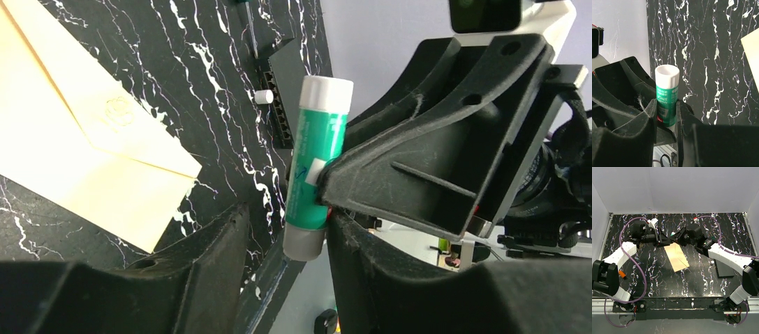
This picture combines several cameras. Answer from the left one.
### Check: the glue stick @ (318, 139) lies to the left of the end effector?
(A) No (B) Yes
(A) No

